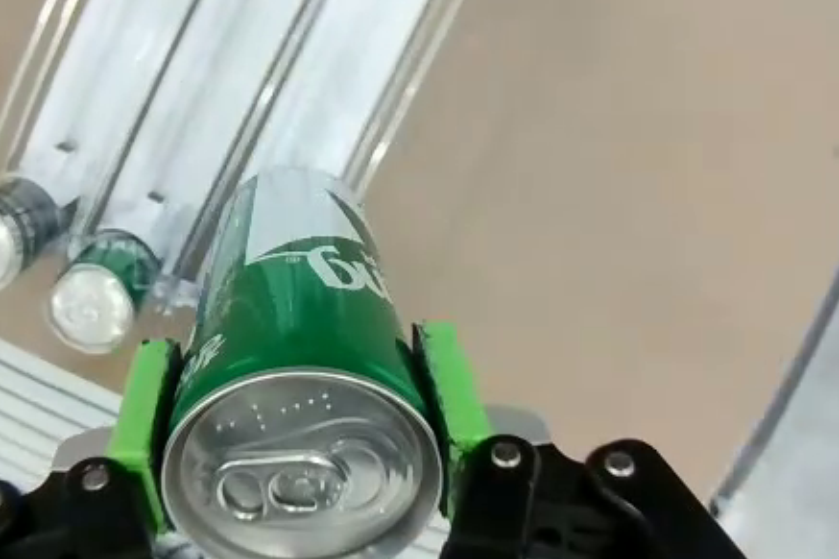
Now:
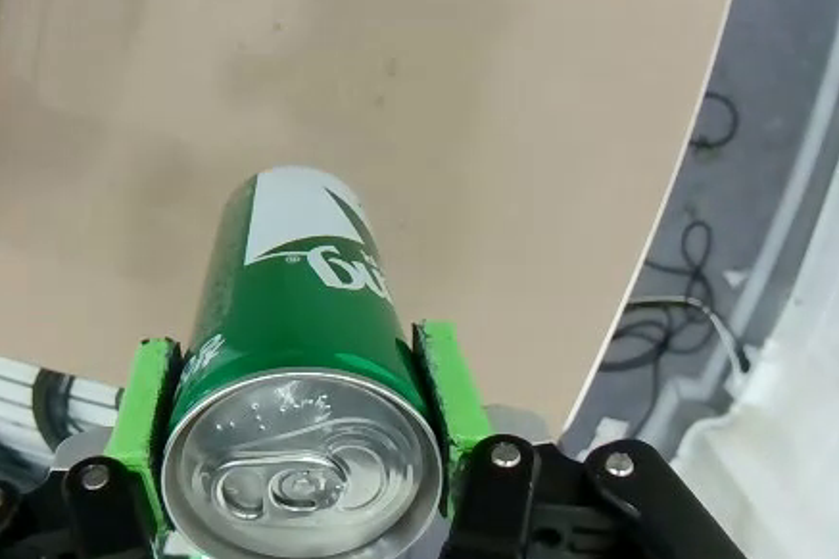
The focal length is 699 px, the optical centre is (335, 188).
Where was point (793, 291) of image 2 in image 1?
[765, 450]
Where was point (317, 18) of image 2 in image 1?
[618, 207]
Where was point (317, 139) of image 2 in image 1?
[593, 300]
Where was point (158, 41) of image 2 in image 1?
[499, 200]
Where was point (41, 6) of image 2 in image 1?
[405, 145]
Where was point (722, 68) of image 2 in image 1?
hidden
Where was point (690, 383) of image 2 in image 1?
hidden
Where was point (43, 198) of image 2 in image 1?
hidden
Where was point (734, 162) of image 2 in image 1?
hidden
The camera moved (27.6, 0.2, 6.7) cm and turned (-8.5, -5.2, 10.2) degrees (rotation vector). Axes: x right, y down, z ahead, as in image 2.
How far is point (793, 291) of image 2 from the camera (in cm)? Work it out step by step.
In image 1: (765, 450)
Lens distortion: too large to triangulate
Estimated depth: about 144.7 cm
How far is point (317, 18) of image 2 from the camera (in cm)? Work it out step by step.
In image 1: (618, 207)
Lens distortion: too large to triangulate
Estimated depth: about 43.1 cm
